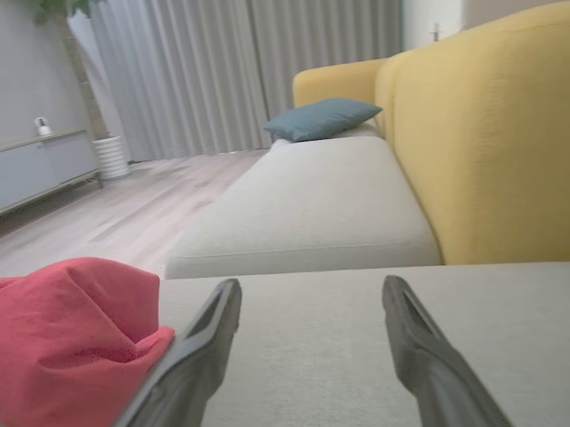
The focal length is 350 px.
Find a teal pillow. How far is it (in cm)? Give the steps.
Pixel: (317, 120)
Edge pixels: (273, 133), (373, 105)
Span in the image = √((373 - 273)² + (133 - 105)²) = 104 px
Actual span ≈ 52.1 cm
Depth = focal length × actual span / span in the image = 350 × 52.1 / 104 = 175.3 cm
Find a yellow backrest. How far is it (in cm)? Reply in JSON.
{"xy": [539, 115], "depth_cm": 46.6}
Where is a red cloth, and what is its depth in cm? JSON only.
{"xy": [44, 361], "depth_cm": 19.9}
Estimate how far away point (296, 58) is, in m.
3.434
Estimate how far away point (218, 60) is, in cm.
348.7
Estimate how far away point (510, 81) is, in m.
0.467
